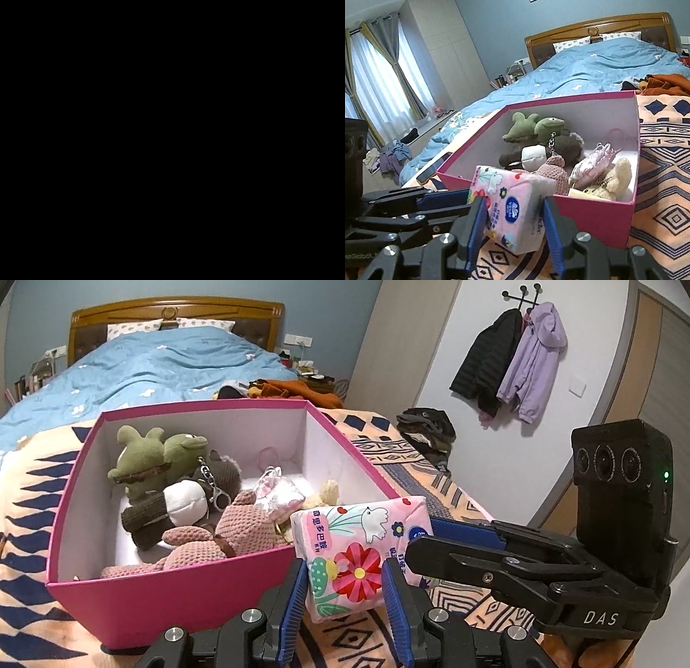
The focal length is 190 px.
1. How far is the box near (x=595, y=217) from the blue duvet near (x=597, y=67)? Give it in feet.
Just about 4.5 feet.
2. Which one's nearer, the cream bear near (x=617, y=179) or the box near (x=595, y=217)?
It's the box.
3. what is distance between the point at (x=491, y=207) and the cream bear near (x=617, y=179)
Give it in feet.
That's roughly 0.6 feet.
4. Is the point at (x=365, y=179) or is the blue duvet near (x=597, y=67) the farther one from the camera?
That's the point at (x=365, y=179).
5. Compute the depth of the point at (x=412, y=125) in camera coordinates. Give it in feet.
Approximately 8.1 feet.
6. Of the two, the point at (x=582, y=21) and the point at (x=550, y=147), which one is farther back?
The point at (x=582, y=21).
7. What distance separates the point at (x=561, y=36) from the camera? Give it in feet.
The camera is 6.4 feet from the point at (x=561, y=36).
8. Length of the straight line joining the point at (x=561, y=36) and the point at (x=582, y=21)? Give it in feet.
I'd say 1.1 feet.
